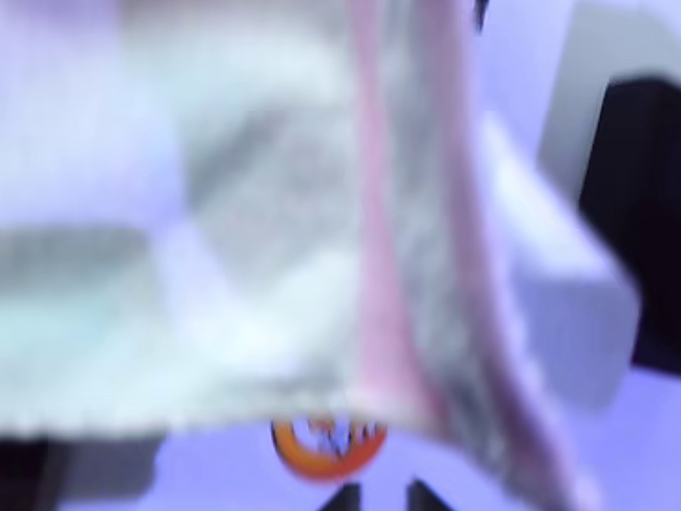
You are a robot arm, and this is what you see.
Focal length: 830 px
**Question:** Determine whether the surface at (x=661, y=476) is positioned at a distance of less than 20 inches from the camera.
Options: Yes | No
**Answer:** Yes

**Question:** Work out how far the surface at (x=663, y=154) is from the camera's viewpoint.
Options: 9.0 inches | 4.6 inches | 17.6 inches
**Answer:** 9.0 inches

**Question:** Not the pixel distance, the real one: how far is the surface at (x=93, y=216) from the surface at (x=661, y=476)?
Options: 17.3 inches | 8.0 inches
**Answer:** 8.0 inches

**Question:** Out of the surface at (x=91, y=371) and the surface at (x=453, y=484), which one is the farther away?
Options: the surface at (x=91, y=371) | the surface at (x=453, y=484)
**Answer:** the surface at (x=453, y=484)

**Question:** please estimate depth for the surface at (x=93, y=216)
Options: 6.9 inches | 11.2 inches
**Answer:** 6.9 inches

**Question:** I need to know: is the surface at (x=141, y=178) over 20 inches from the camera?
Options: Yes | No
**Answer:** No

